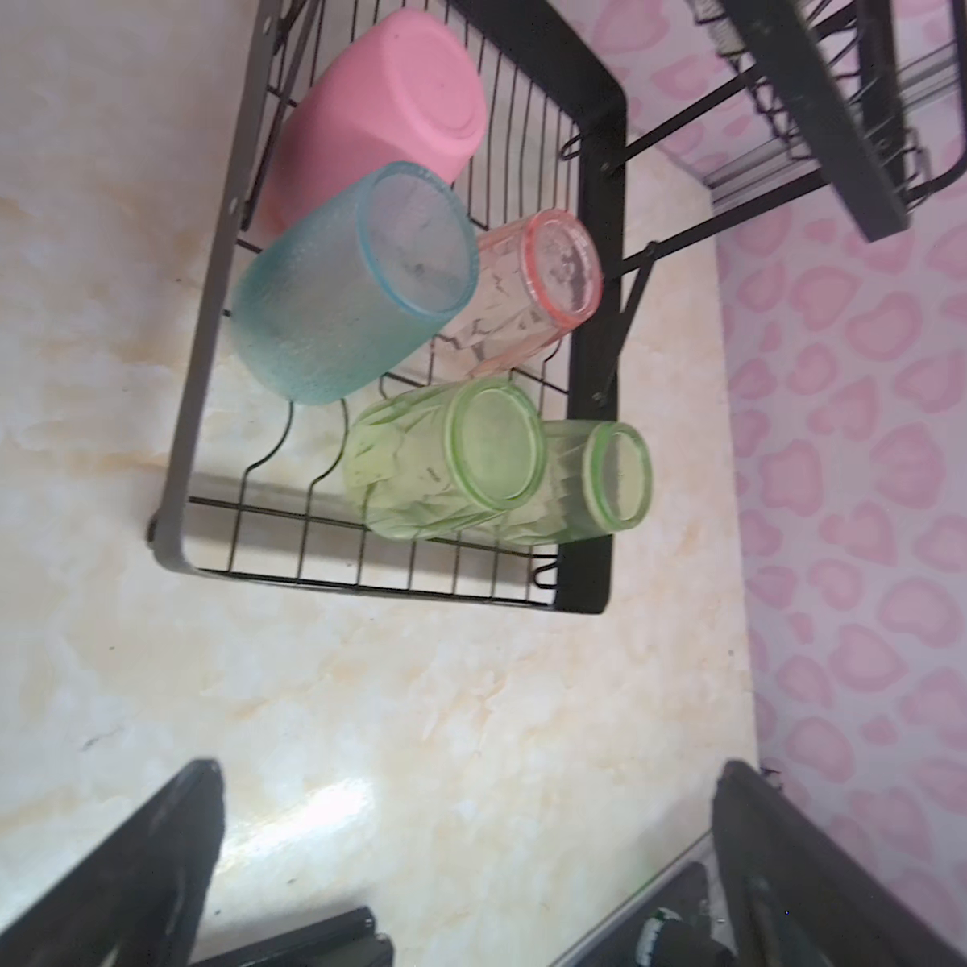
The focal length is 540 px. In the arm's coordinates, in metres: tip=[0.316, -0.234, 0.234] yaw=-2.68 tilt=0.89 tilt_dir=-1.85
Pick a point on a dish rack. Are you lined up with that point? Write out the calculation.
Dish rack: at (254, 518)
Spot straight below the gripper: (158, 652)
Gap right in the image ≈ 0.041 m
Gap up in the image ≈ 0.063 m
Image right, in the arm's axes = (cos(yaw), sin(yaw)) = (cos(-2.68), sin(-2.68)) = (-0.895, -0.445)
Image up, in the arm's axes = (-sin(yaw), cos(yaw)) = (0.445, -0.895)
Move = gap right · image right + gap up · image up = 0.041 · (-0.895, -0.445) + 0.063 · (0.445, -0.895) = (-0.009, -0.075) m
New position = tip + move = (0.316, -0.234) + (-0.009, -0.075) = (0.307, -0.309) m
Length of the move = √((-0.009)² + (-0.075)²) = 0.076 m
Lined up (within 0.02 m)? 0.076 ≥ 0.02, so no
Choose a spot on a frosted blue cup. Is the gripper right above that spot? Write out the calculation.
Frosted blue cup: at (362, 284)
Spot straight below the gripper: (158, 652)
Gap right in the image ≈ 0.032 m
Gap up in the image ≈ 0.136 m
Image right, in the arm's axes = (cos(yaw), sin(yaw)) = (cos(-2.68), sin(-2.68)) = (-0.895, -0.445)
Image up, in the arm's axes = (-sin(yaw), cos(yaw)) = (0.445, -0.895)
Move = gap right · image right + gap up · image up = 0.032 · (-0.895, -0.445) + 0.136 · (0.445, -0.895) = (0.032, -0.136) m
New position = tip + move = (0.316, -0.234) + (0.032, -0.136) = (0.348, -0.370) m
Length of the move = √(0.032² + (-0.136)²) = 0.140 m
Lined up (within 0.02 m)? 0.140 ≥ 0.02, so no
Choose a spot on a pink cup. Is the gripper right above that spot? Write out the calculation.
Pink cup: at (394, 105)
Spot straight below the gripper: (158, 652)
Gap right in the image ≈ 0.047 m
Gap up in the image ≈ 0.217 m
Image right, in the arm's axes = (cos(yaw), sin(yaw)) = (cos(-2.68), sin(-2.68)) = (-0.895, -0.445)
Image up, in the arm's axes = (-sin(yaw), cos(yaw)) = (0.445, -0.895)
Move = gap right · image right + gap up · image up = 0.047 · (-0.895, -0.445) + 0.217 · (0.445, -0.895) = (0.054, -0.215) m
New position = tip + move = (0.316, -0.234) + (0.054, -0.215) = (0.370, -0.449) m
Length of the move = √(0.054² + (-0.215)²) = 0.222 m
Lined up (within 0.02 m)? 0.222 ≥ 0.02, so no
